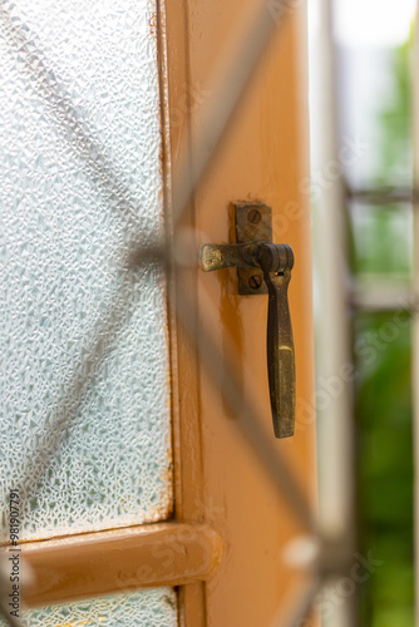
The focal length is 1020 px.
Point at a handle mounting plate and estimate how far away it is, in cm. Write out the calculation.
Pixel: (250, 232)
Edges: (251, 295), (252, 202)
Size in the image = √((252 − 251)² + (295 − 202)²) = 93 px
Actual size ≈ 5.1 cm
Depth = focal length × actual size ÷ size in the image = 1020 × 5.1 ÷ 93 = 55.9 cm
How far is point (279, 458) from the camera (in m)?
0.583
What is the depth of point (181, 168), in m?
0.553
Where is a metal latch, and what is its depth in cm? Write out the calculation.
Pixel: (276, 289)
Edges: (241, 203), (291, 434)
Size in the image = √((291 − 241)² + (434 − 203)²) = 236 px
Actual size ≈ 12.6 cm
Depth = focal length × actual size ÷ size in the image = 1020 × 12.6 ÷ 236 = 54.5 cm
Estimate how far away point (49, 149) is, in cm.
53.3
